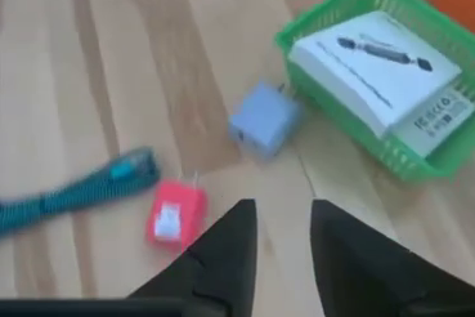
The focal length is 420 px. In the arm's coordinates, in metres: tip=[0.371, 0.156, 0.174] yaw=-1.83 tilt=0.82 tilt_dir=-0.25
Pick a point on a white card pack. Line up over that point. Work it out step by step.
White card pack: at (376, 66)
Where the gripper would land: (264, 296)
Gap right in the image: about 0.076 m
Gap up in the image: about 0.140 m
Image right, in the arm's axes = (cos(yaw), sin(yaw)) = (cos(-1.83), sin(-1.83)) = (-0.256, -0.967)
Image up, in the arm's axes = (-sin(yaw), cos(yaw)) = (0.967, -0.256)
Move = gap right * image right + gap up * image up = 0.076 * (-0.256, -0.967) + 0.140 * (0.967, -0.256) = (0.116, -0.109) m
New position = tip + move = (0.371, 0.156) + (0.116, -0.109) = (0.487, 0.047) m
Distance to move = sqrt(0.116^2 + (-0.109)^2) = 0.159 m
Already lined up (within 0.02 m)? 0.159 >= 0.02, so no
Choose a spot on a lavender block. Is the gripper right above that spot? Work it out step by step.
Lavender block: at (264, 119)
Where the gripper would land: (264, 296)
Gap right in the image: about 0.001 m
Gap up in the image: about 0.122 m
Image right, in the arm's axes = (cos(yaw), sin(yaw)) = (cos(-1.83), sin(-1.83)) = (-0.256, -0.967)
Image up, in the arm's axes = (-sin(yaw), cos(yaw)) = (0.967, -0.256)
Move = gap right * image right + gap up * image up = 0.001 * (-0.256, -0.967) + 0.122 * (0.967, -0.256) = (0.118, -0.032) m
New position = tip + move = (0.371, 0.156) + (0.118, -0.032) = (0.489, 0.124) m
Distance to move = sqrt(0.118^2 + (-0.032)^2) = 0.122 m
Lined up (within 0.02 m)? 0.122 >= 0.02, so no
